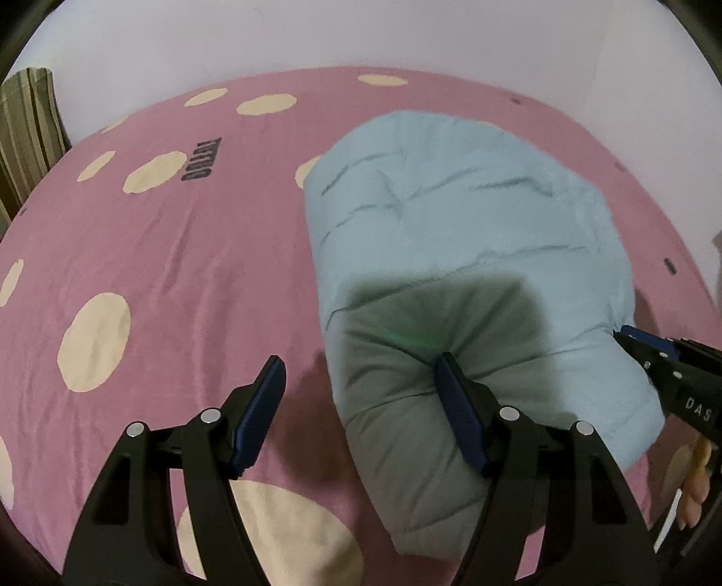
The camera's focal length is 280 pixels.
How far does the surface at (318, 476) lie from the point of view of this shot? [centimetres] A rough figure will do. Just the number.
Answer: 13
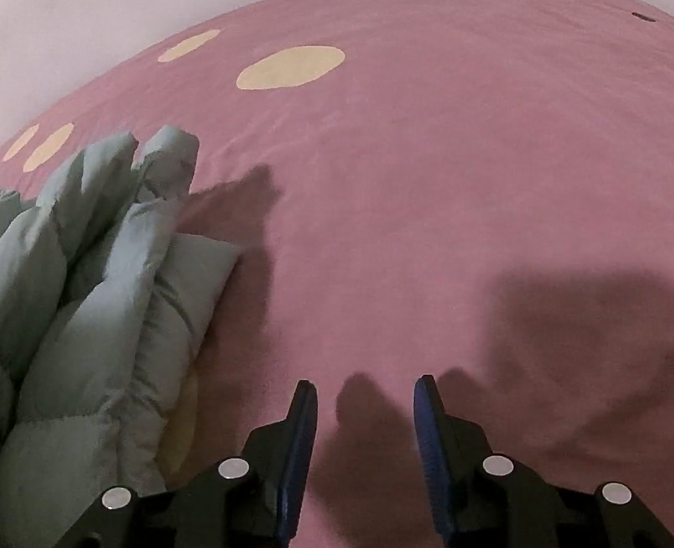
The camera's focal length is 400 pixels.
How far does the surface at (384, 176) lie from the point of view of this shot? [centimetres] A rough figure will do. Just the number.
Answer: 21
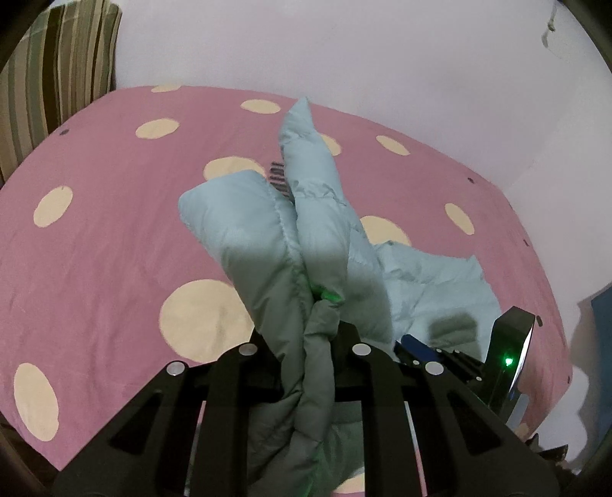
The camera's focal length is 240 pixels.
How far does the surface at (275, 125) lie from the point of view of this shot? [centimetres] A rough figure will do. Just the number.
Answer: 54
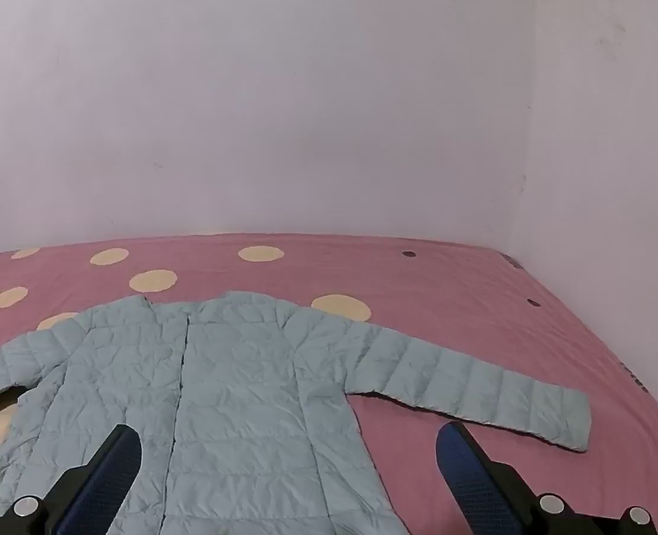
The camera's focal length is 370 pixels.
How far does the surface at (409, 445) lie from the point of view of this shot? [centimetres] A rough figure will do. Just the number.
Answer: 40
